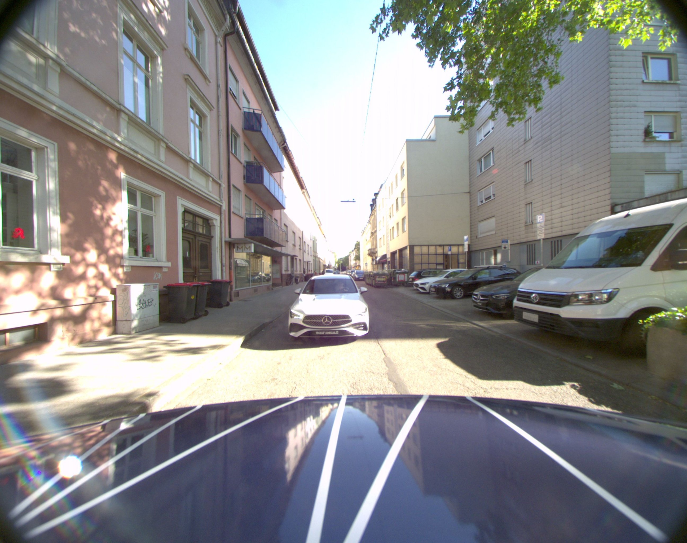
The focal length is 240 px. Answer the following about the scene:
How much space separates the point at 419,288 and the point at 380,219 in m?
27.0

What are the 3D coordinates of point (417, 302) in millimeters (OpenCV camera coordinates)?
(3565, 1395, 11798)

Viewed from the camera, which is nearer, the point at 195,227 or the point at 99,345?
the point at 99,345

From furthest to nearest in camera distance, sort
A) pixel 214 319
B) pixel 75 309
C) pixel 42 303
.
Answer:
pixel 214 319, pixel 75 309, pixel 42 303

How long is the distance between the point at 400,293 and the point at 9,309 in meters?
15.4

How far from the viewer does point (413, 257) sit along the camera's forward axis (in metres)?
23.1

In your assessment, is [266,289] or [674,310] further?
[266,289]

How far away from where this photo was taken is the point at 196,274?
8616mm

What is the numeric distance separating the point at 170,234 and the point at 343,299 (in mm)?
5498

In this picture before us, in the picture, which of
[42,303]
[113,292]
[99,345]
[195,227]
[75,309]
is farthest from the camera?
[195,227]

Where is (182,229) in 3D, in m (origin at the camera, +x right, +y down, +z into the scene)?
(-5.39, -1.47, 8.00)

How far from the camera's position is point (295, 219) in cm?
2684

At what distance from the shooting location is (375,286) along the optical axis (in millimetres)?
20317

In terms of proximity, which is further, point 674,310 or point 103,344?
point 103,344

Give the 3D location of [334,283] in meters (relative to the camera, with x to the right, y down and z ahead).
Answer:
(-0.30, 0.25, 6.79)

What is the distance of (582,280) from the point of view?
4.23 metres

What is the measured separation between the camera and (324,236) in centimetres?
6940

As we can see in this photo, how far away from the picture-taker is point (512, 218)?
57.1ft

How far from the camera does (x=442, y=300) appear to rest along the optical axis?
40.1 ft

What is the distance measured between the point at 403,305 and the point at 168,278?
895cm

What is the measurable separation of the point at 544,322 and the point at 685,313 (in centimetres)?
169

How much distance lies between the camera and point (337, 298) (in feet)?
20.2

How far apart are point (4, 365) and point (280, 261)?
16627mm
